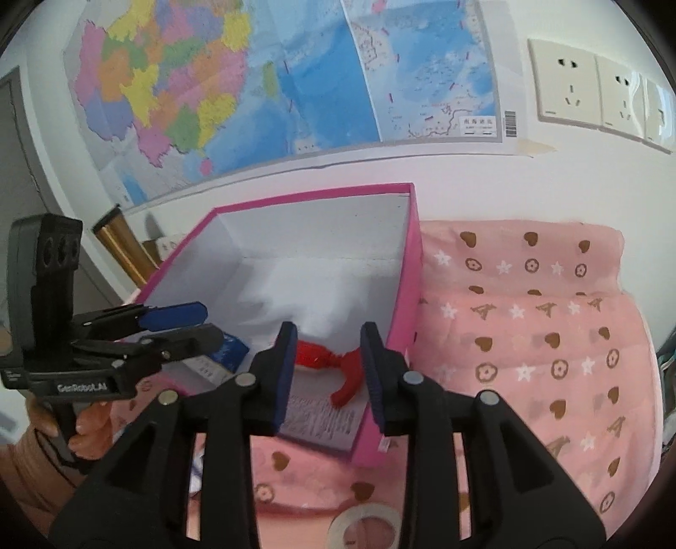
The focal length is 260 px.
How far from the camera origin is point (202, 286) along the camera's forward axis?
35.0cm

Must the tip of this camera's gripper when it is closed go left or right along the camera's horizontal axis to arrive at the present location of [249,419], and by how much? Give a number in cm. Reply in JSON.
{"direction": "left", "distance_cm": 2.3}

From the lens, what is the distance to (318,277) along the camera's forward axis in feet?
1.119

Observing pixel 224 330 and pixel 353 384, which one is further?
pixel 224 330

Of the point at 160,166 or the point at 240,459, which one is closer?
the point at 240,459

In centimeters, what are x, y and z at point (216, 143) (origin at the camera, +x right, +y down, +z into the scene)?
(-16.2, -17.7, 32.6)

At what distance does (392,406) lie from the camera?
0.067 meters

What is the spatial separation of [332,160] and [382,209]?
0.085 meters

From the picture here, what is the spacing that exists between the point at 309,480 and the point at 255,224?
322mm

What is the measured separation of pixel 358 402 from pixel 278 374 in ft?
0.491

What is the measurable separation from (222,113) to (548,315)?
466mm

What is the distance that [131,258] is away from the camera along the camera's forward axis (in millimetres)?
444

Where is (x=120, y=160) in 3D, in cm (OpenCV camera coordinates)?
(-49.4, -24.9, 43.3)

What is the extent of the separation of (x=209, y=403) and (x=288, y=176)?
1.019 feet

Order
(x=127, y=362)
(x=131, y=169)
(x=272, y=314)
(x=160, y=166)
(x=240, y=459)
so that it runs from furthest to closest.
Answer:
(x=131, y=169)
(x=160, y=166)
(x=272, y=314)
(x=127, y=362)
(x=240, y=459)

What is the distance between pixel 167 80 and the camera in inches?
10.45

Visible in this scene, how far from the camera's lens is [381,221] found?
0.938ft

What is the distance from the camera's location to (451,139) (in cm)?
22.3

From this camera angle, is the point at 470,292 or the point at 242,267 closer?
the point at 470,292

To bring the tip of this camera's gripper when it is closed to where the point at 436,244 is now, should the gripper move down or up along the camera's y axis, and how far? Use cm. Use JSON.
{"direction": "up", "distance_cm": 6.0}

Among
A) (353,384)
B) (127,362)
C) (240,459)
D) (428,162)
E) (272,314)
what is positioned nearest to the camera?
(240,459)

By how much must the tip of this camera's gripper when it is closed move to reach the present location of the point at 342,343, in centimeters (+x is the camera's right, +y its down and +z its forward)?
(1.4, 4.3, 12.8)

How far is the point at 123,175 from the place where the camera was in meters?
0.468

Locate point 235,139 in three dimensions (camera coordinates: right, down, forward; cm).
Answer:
(-12.7, -17.3, 31.1)

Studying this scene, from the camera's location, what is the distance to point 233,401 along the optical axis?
6.3 cm

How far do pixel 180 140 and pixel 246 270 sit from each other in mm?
248

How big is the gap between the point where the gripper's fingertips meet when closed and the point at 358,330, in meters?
0.140
